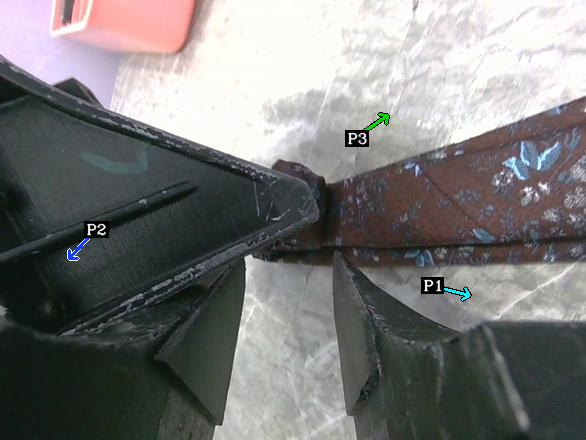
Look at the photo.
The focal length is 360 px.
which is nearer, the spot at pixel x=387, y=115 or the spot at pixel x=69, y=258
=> The spot at pixel x=69, y=258.
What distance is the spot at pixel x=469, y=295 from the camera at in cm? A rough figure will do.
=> 13 centimeters.
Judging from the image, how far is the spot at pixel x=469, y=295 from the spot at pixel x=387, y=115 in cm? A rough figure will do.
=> 9 centimeters.
